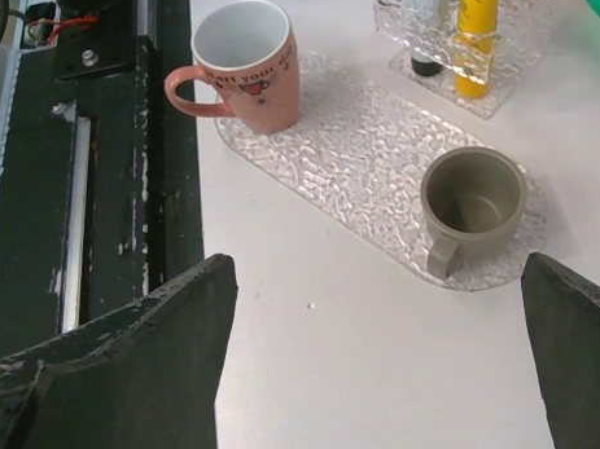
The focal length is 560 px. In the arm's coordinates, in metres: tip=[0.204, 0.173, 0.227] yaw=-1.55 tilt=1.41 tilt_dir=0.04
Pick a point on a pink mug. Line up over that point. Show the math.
Pink mug: pixel (241, 43)
Where the gripper would land: (413, 409)
Offset right in the image ~ -0.118 m
Offset up in the image ~ 0.245 m
Image right, in the arm's axes = (cos(yaw), sin(yaw)) = (cos(-1.55), sin(-1.55)) = (0.021, -1.000)
Image up, in the arm's axes = (-sin(yaw), cos(yaw)) = (1.000, 0.021)
Move = offset right * image right + offset up * image up = -0.118 * (0.021, -1.000) + 0.245 * (1.000, 0.021) = (0.243, 0.123) m
New position = tip + move = (0.204, 0.173) + (0.243, 0.123) = (0.447, 0.296) m
Length of the move = sqrt(0.243**2 + 0.123**2) = 0.272 m
Lined up before moving (within 0.02 m)? 0.272 >= 0.02, so no
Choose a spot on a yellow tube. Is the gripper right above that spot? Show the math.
Yellow tube: pixel (478, 13)
Where the gripper would land: (413, 409)
Offset right in the image ~ 0.052 m
Offset up in the image ~ 0.236 m
Image right, in the arm's axes = (cos(yaw), sin(yaw)) = (cos(-1.55), sin(-1.55)) = (0.021, -1.000)
Image up, in the arm's axes = (-sin(yaw), cos(yaw)) = (1.000, 0.021)
Move = offset right * image right + offset up * image up = 0.052 * (0.021, -1.000) + 0.236 * (1.000, 0.021) = (0.237, -0.047) m
New position = tip + move = (0.204, 0.173) + (0.237, -0.047) = (0.441, 0.126) m
Length of the move = sqrt(0.237**2 + (-0.047)**2) = 0.242 m
Lined up (within 0.02 m)? 0.242 >= 0.02, so no
